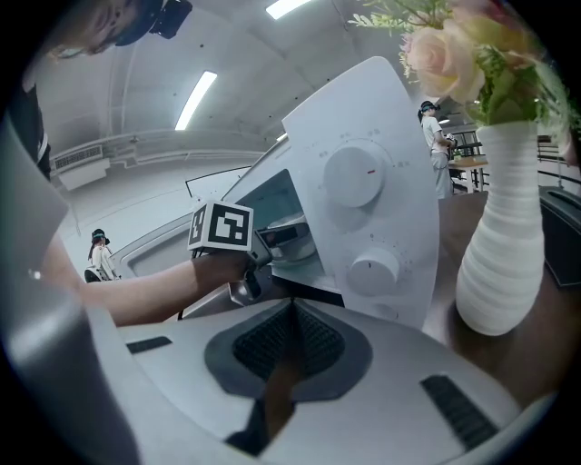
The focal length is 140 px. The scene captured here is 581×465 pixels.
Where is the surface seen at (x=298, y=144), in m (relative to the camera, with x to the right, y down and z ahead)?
(0.005, -0.076, 0.107)

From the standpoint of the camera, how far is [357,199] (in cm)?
8.0

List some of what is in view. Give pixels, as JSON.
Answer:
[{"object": "white vase", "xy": [504, 244]}]

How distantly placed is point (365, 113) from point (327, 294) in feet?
0.841

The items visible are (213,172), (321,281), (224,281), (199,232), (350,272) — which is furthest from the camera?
(213,172)

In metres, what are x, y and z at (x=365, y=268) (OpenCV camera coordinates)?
(0.057, 0.028, 0.099)

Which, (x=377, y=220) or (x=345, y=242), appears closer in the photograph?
(x=377, y=220)

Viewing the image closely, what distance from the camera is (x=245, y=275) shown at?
0.653ft

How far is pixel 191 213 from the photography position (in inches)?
12.69

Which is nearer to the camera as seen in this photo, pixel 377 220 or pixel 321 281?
pixel 377 220

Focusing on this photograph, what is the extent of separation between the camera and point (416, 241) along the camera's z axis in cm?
7.4

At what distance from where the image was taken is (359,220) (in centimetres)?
9.8

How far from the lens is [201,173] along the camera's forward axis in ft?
9.981

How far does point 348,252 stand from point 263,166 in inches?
6.58

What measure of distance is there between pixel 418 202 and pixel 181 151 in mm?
3787

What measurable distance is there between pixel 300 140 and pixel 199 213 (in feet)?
0.521

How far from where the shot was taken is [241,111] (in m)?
2.986

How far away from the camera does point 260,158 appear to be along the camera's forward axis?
18.7cm
